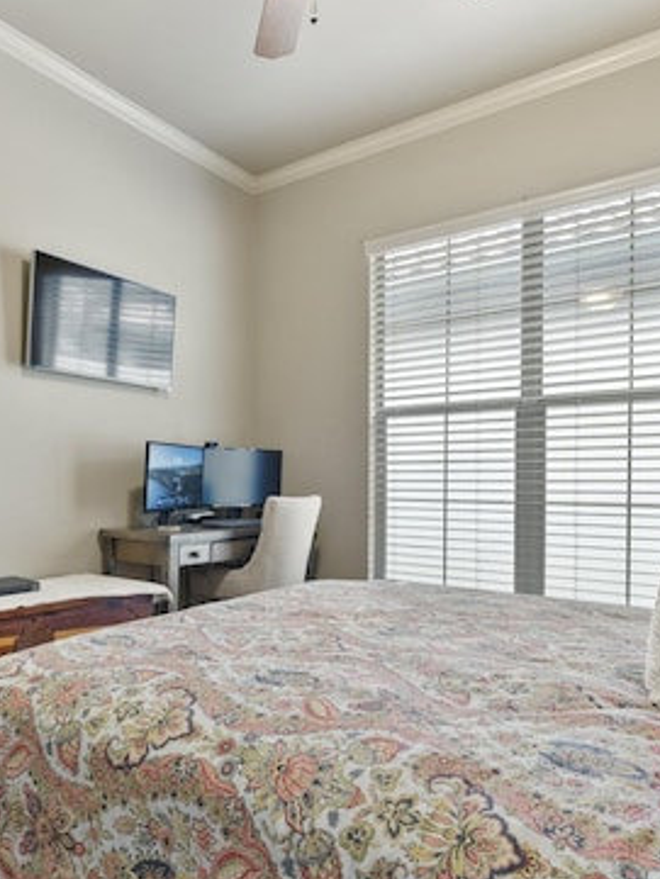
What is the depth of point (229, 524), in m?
3.77
